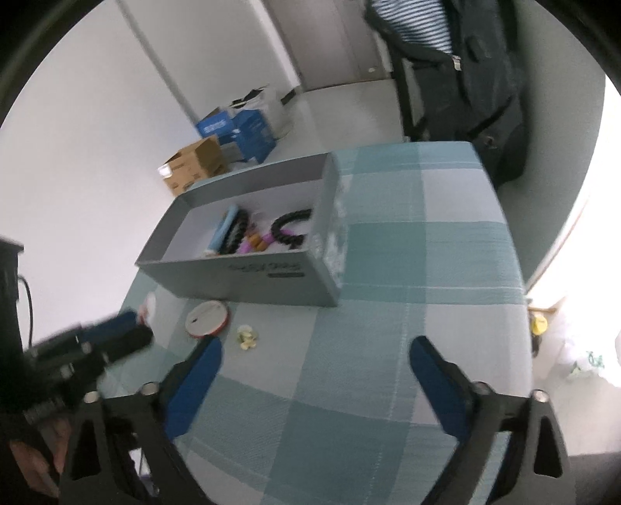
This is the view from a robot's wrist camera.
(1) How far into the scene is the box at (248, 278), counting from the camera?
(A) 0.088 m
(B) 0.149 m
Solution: B
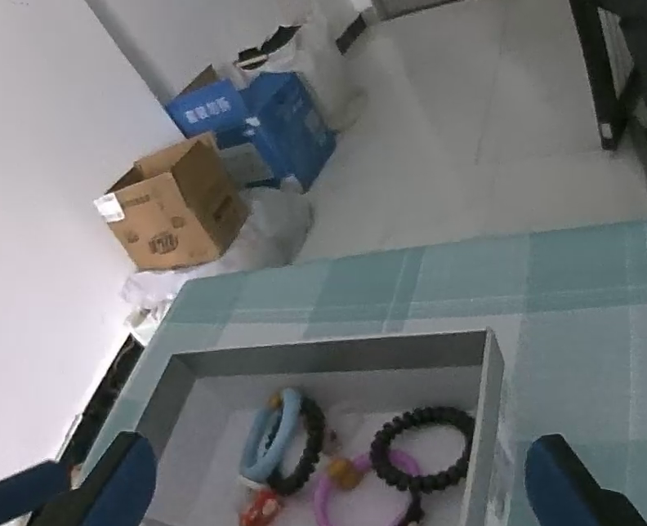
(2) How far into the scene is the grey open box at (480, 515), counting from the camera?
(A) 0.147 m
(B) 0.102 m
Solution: A
